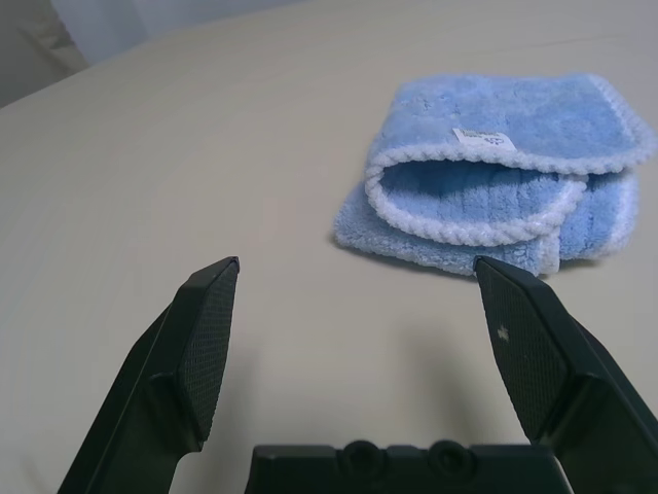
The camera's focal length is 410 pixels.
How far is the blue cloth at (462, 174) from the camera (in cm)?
18.0
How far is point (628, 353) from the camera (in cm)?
15.6
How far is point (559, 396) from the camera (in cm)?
8.0
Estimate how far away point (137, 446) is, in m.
0.071
